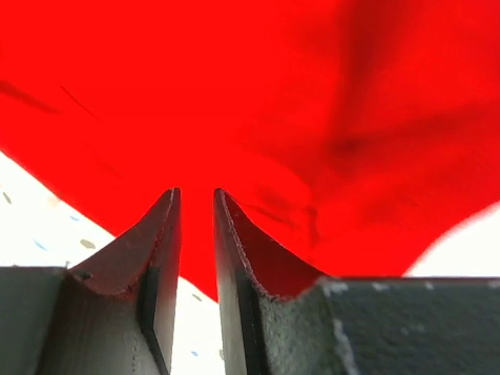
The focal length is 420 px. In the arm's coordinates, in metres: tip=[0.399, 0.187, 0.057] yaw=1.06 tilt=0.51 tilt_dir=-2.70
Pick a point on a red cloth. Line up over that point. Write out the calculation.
Red cloth: at (309, 53)
Where the gripper would land: (235, 141)
Offset right in the picture ~ 0.027 m
Offset up in the picture ~ 0.045 m
Picture right, in the arm's axes = (cos(yaw), sin(yaw)) = (cos(1.06), sin(1.06)) = (0.489, 0.872)
Picture up, in the arm's axes = (-sin(yaw), cos(yaw)) = (-0.872, 0.489)
Move = offset right * picture right + offset up * picture up = 0.027 * (0.489, 0.872) + 0.045 * (-0.872, 0.489) = (-0.026, 0.046) m
Goal = tip + move = (0.399, 0.187) + (-0.026, 0.046) = (0.373, 0.233) m
Length of the move = sqrt((-0.026)**2 + 0.046**2) = 0.053 m
Lined up before moving (within 0.02 m)? 0.053 >= 0.02, so no
